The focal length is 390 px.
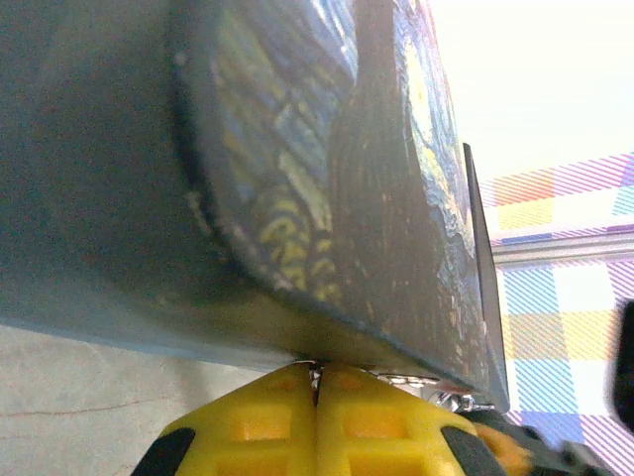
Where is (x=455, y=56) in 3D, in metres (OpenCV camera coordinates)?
(0.158, -0.202, 0.425)

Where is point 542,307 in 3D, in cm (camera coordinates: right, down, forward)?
(44.3, 13.1, 73.9)

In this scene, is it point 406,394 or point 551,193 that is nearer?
point 406,394

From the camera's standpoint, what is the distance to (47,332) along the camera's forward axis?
8.1cm

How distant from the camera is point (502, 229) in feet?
2.43

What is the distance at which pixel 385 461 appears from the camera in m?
0.06

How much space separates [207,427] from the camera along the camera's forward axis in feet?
0.21

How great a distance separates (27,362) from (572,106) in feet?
1.89

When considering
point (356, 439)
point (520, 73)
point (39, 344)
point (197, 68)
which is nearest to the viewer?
point (197, 68)

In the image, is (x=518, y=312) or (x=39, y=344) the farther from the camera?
(x=518, y=312)

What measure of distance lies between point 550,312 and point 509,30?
547 mm

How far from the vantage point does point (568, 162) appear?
22.05 inches

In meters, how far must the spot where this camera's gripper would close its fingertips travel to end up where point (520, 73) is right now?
0.47

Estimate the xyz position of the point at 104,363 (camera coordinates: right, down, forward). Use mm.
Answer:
(-50, 30, 93)

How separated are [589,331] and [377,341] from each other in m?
0.81

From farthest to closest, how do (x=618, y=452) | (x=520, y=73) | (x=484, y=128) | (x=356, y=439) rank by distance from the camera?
1. (x=618, y=452)
2. (x=484, y=128)
3. (x=520, y=73)
4. (x=356, y=439)

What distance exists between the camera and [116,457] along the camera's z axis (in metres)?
0.09

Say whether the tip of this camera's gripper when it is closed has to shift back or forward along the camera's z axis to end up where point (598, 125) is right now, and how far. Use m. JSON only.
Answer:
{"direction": "forward", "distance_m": 0.402}

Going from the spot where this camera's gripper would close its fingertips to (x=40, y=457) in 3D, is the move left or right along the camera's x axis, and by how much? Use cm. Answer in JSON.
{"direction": "left", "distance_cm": 5.6}

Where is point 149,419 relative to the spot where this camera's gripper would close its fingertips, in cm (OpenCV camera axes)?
(-4.4, 1.2, 0.9)

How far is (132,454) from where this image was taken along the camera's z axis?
3.78 inches

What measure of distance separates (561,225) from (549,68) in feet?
1.25

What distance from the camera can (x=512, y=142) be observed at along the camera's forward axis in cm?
53.4

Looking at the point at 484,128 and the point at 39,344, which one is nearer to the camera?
the point at 39,344

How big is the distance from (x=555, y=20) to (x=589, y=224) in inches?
17.91

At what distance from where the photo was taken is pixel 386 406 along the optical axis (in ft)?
0.23
